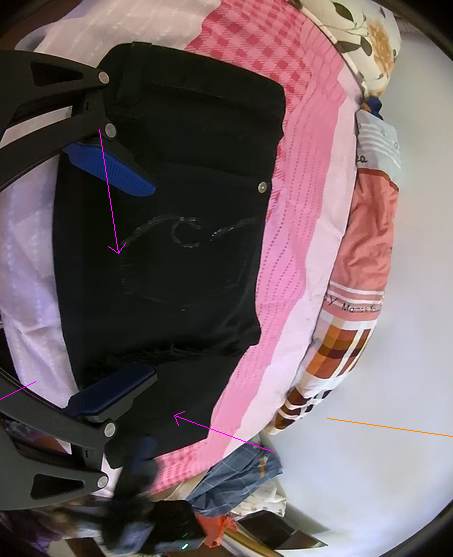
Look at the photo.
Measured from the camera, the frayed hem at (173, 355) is 21.7 cm away.
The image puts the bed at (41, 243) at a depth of 11.5 cm.
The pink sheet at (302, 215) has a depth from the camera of 29.5 cm.
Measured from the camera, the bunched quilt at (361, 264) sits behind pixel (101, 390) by 33.2 cm.
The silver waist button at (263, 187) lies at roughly 17.2 cm from the camera.
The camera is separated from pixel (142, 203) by 14.0 cm.
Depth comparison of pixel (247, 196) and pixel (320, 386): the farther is pixel (320, 386).
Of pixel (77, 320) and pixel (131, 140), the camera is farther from pixel (77, 320).
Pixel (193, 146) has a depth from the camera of 13.4 cm.
